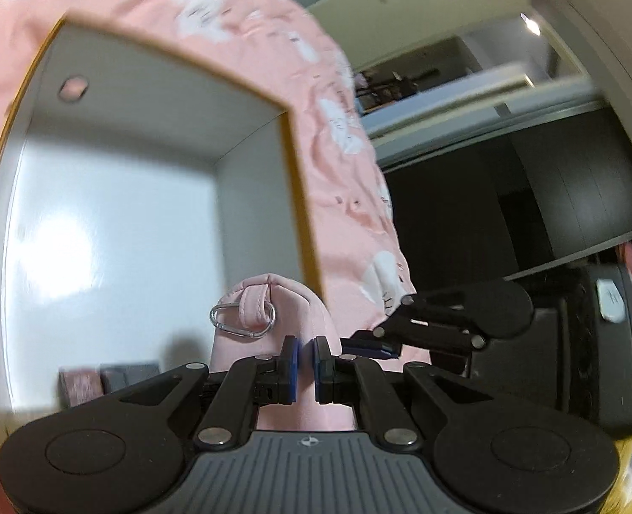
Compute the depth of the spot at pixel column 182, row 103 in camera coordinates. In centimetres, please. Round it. 24 centimeters
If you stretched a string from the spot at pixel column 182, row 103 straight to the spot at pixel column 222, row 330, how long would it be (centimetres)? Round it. 20 centimeters
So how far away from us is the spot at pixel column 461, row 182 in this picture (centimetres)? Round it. 178 centimeters
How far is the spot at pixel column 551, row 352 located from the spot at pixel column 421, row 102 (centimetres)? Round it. 202 centimeters
